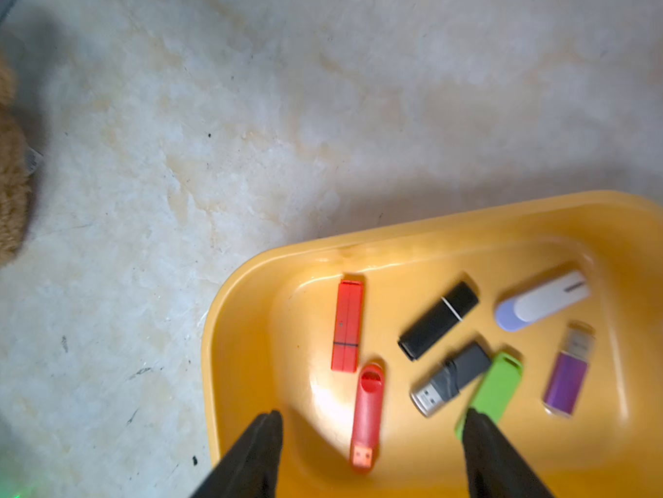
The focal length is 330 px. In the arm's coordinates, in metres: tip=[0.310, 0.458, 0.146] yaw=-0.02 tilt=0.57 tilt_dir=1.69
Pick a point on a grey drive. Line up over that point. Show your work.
Grey drive: pixel (452, 377)
Where the gripper would land: (382, 352)
Offset right in the image ~ 0.043 m
Offset up in the image ~ -0.013 m
Image right, in the arm's axes = (cos(yaw), sin(yaw)) = (cos(-0.02), sin(-0.02)) = (1.000, -0.020)
Image up, in the arm's axes = (-sin(yaw), cos(yaw)) = (0.020, 1.000)
Move = offset right * image right + offset up * image up = 0.043 * (1.000, -0.020) + (-0.013) * (0.020, 1.000) = (0.043, -0.014) m
Target = tip + move = (0.310, 0.458) + (0.043, -0.014) = (0.353, 0.444) m
Distance to move = sqrt(0.043**2 + (-0.014)**2) = 0.045 m
Lined up to begin with (within 0.02 m)? 0.045 >= 0.02, so no
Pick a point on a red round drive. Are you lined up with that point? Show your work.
Red round drive: pixel (368, 390)
Where the gripper would land: (382, 352)
Offset right in the image ~ -0.009 m
Offset up in the image ~ -0.022 m
Image right, in the arm's axes = (cos(yaw), sin(yaw)) = (cos(-0.02), sin(-0.02)) = (1.000, -0.020)
Image up, in the arm's axes = (-sin(yaw), cos(yaw)) = (0.020, 1.000)
Move = offset right * image right + offset up * image up = -0.009 * (1.000, -0.020) + (-0.022) * (0.020, 1.000) = (-0.009, -0.022) m
Target = tip + move = (0.310, 0.458) + (-0.009, -0.022) = (0.301, 0.436) m
Distance to move = sqrt((-0.009)**2 + (-0.022)**2) = 0.024 m
Lined up (within 0.02 m)? 0.024 >= 0.02, so no
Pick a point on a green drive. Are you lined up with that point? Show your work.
Green drive: pixel (497, 384)
Where the gripper would land: (382, 352)
Offset right in the image ~ 0.069 m
Offset up in the image ~ -0.016 m
Image right, in the arm's axes = (cos(yaw), sin(yaw)) = (cos(-0.02), sin(-0.02)) = (1.000, -0.020)
Image up, in the arm's axes = (-sin(yaw), cos(yaw)) = (0.020, 1.000)
Move = offset right * image right + offset up * image up = 0.069 * (1.000, -0.020) + (-0.016) * (0.020, 1.000) = (0.069, -0.017) m
Target = tip + move = (0.310, 0.458) + (0.069, -0.017) = (0.379, 0.441) m
Distance to move = sqrt(0.069**2 + (-0.017)**2) = 0.071 m
Lined up (within 0.02 m)? 0.071 >= 0.02, so no
